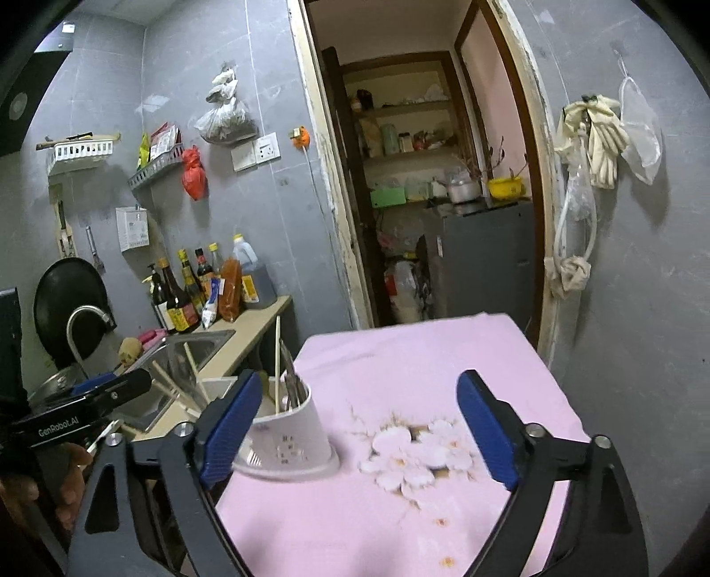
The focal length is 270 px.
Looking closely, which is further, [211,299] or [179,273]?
[179,273]

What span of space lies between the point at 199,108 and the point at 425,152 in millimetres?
1657

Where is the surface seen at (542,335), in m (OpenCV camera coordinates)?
(0.750, 0.146, 0.913)

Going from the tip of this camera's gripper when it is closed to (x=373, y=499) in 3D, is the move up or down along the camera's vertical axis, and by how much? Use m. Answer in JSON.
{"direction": "down", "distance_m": 0.190}

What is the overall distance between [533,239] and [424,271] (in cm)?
83.0

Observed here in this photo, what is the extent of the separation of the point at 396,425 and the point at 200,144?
3.407ft

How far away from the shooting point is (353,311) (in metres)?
0.938

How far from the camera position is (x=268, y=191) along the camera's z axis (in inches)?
31.46

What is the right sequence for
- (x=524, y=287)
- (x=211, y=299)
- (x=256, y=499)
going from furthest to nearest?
(x=524, y=287)
(x=211, y=299)
(x=256, y=499)

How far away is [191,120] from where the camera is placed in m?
0.708

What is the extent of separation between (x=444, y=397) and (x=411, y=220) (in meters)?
1.807

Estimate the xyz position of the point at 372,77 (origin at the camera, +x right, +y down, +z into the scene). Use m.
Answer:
(0.127, -1.762, 1.633)

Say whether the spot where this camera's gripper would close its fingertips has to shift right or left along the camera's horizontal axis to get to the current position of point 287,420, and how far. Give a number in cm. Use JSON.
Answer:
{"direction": "left", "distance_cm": 6.9}

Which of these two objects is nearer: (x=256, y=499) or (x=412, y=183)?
(x=256, y=499)

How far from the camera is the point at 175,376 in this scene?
29.1 cm

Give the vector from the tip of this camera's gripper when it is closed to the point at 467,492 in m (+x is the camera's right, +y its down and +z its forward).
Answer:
(0.121, 0.176, 0.097)

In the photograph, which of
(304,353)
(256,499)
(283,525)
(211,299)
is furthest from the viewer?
(211,299)

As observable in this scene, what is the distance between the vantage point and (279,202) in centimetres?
81.1

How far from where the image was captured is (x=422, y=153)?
6.082ft

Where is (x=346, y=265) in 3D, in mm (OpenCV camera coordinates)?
(-33, -111, 879)

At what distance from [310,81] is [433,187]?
137.7cm

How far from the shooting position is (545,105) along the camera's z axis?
546mm

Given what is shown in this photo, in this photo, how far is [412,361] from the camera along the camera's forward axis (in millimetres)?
474

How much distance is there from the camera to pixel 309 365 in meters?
0.515

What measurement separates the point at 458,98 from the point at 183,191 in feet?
6.185

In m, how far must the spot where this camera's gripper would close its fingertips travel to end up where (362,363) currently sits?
0.365

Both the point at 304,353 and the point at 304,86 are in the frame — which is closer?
the point at 304,353
